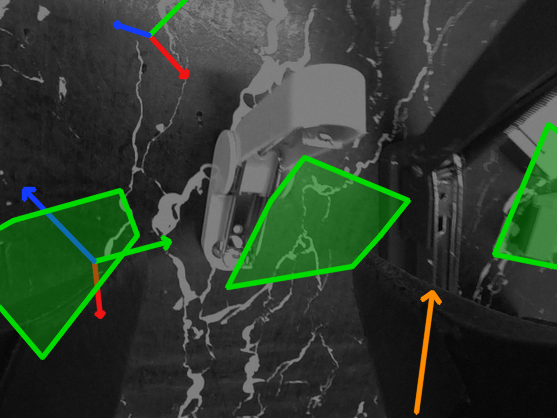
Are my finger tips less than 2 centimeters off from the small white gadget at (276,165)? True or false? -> false
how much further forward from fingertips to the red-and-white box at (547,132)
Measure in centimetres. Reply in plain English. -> Estimated 7.7 centimeters.
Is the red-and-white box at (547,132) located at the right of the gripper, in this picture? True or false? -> true
